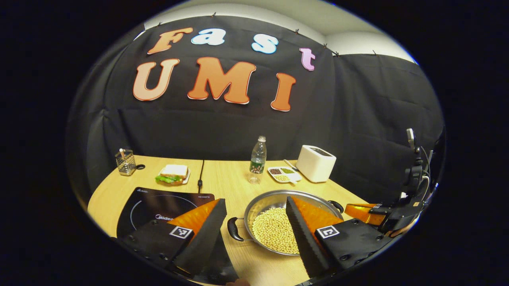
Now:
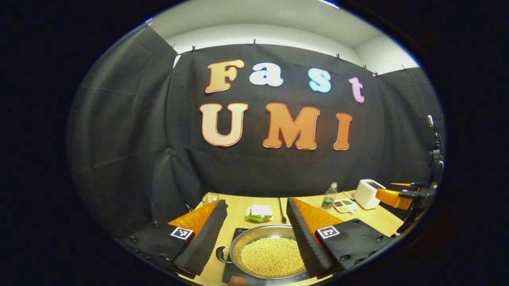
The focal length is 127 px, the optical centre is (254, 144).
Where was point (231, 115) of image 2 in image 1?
[162, 70]
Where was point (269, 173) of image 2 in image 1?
[191, 130]
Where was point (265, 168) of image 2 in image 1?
[187, 124]
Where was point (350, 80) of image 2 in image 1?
[301, 49]
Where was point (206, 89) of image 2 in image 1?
[149, 52]
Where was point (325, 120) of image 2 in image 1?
[263, 78]
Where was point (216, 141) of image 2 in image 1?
[142, 96]
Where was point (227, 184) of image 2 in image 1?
[152, 144]
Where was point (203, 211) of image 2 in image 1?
on the gripper
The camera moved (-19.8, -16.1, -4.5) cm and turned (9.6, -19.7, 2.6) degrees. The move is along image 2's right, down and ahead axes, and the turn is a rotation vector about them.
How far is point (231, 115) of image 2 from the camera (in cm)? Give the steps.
In image 1: (162, 70)
Lens distortion: too large to triangulate
Estimated depth ≈ 72.2 cm
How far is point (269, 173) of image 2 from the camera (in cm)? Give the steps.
In image 1: (191, 130)
Lens distortion: too large to triangulate
Estimated depth ≈ 74.3 cm
